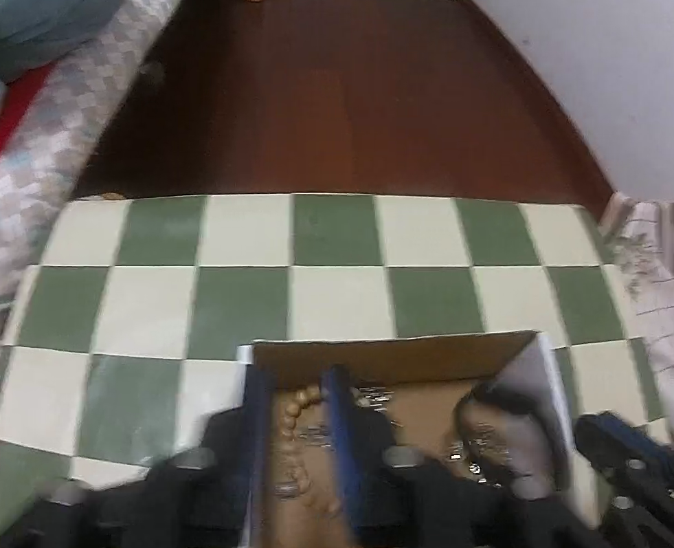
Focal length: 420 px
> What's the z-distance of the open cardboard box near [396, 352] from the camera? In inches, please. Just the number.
9.6
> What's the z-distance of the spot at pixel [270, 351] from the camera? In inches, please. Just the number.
9.0
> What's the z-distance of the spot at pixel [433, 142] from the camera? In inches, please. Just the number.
46.2
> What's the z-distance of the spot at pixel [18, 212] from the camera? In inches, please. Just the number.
13.8
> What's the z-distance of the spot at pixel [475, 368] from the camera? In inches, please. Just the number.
10.9
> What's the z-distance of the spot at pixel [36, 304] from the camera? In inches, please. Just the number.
11.6
